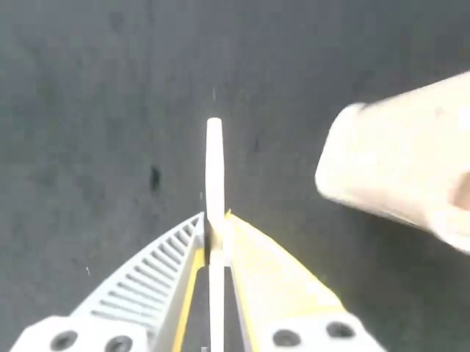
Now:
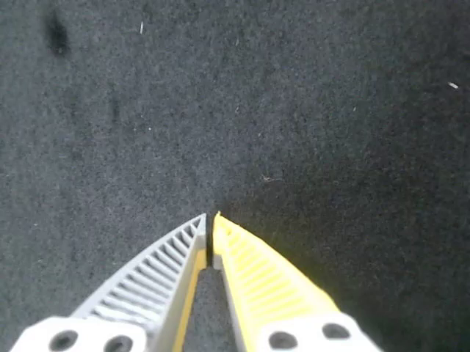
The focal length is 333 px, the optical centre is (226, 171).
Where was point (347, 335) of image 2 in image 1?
on the gripper
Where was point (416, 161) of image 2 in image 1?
hidden
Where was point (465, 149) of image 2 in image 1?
hidden
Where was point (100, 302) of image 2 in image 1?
on the gripper
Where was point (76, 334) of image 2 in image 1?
on the gripper
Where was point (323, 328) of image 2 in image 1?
on the gripper
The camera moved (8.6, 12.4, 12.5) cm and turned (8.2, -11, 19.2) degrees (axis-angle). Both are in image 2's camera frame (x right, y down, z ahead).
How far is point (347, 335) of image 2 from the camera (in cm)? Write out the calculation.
In image 1: it moves with the camera, so can't triangulate
Estimated depth ~ 7.2 cm
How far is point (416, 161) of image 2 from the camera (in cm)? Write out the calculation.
In image 1: hidden, so can't triangulate
Estimated depth ~ 12.6 cm
